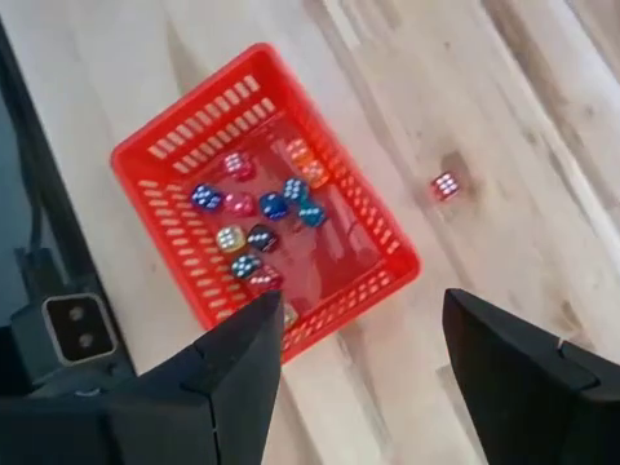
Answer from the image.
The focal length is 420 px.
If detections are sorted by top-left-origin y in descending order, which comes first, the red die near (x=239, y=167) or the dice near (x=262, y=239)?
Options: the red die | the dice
the dice
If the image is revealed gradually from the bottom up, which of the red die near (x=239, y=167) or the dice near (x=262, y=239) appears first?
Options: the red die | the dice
the dice
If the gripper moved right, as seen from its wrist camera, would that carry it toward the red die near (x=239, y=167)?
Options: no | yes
no
